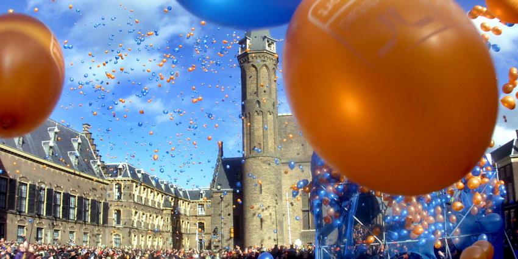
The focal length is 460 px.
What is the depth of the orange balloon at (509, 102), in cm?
654.7
